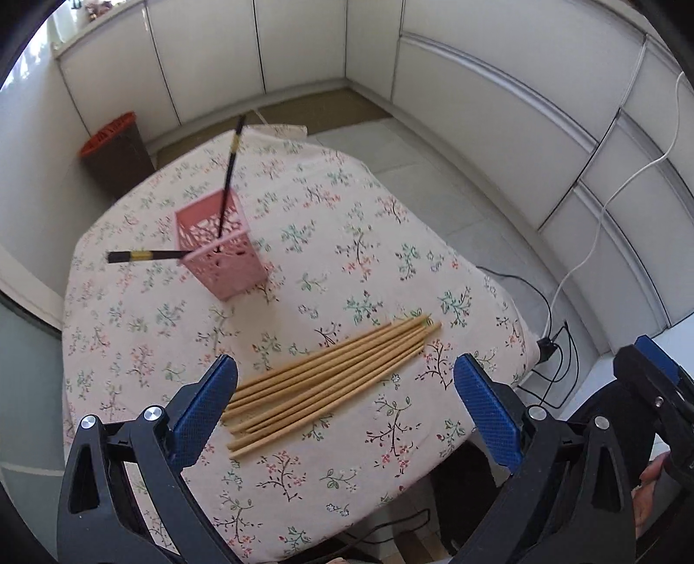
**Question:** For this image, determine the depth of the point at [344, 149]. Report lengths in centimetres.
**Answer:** Approx. 85cm.

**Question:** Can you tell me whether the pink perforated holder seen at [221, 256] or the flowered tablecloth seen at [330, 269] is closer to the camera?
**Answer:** The pink perforated holder.

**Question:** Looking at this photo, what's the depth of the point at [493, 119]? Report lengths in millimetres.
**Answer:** Approx. 542mm.

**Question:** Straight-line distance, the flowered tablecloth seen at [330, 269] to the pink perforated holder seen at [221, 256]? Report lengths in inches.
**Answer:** Approx. 5in.

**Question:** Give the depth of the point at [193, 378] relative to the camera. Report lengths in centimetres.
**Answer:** Approx. 25cm.

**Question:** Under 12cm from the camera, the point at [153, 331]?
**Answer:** No.

